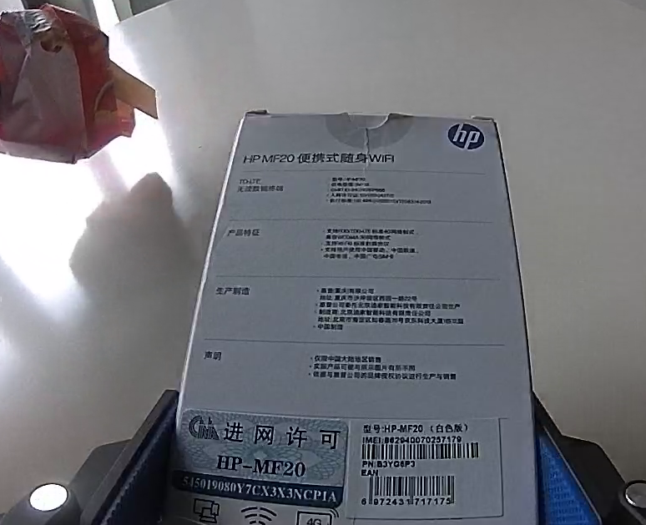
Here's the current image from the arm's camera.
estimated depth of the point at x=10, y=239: 28 cm
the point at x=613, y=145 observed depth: 25 cm
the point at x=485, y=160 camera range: 13 cm
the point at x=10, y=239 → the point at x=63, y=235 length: 5 cm
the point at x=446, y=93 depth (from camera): 30 cm
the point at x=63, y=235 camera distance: 27 cm
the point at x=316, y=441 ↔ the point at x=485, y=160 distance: 8 cm
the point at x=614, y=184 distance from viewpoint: 23 cm
